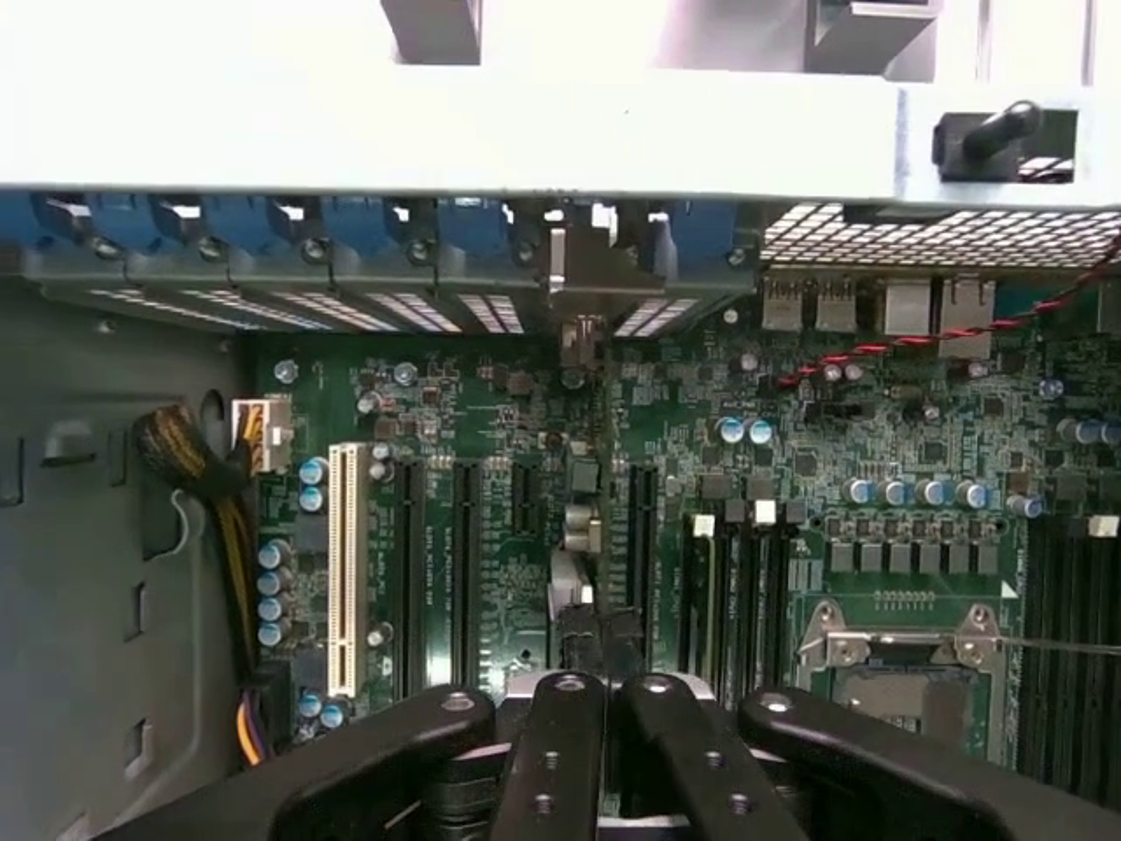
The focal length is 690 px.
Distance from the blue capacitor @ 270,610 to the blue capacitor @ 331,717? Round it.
Just about 4 cm.
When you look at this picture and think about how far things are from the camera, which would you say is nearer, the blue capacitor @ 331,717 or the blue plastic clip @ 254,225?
Closer: the blue plastic clip
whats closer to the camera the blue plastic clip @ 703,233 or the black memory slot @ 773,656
The blue plastic clip is closer.
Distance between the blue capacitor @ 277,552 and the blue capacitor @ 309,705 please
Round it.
5 cm or so.
